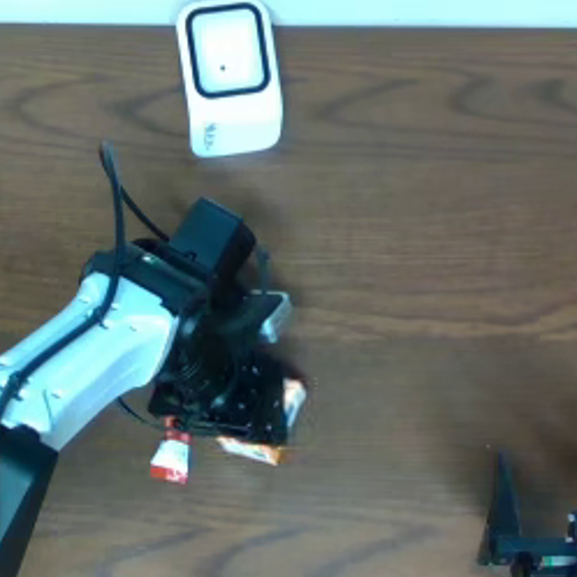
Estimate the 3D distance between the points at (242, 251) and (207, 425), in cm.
14.0
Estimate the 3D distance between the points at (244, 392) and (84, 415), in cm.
23.7
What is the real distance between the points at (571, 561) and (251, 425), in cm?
24.0
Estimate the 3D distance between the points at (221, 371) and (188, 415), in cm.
5.6
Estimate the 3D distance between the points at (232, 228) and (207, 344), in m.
0.088
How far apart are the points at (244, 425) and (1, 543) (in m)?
0.336
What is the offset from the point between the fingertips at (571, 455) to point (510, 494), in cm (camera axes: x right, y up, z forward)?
-5.3, -2.6, -3.0
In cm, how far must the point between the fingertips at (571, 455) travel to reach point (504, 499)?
7.3
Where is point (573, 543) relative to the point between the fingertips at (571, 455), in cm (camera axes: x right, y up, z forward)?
-2.2, -5.5, -6.3
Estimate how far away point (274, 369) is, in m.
0.802
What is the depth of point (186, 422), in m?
0.833
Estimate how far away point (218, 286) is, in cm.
75.9
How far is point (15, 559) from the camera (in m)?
0.529
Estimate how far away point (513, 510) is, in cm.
72.5
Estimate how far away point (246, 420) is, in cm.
79.4
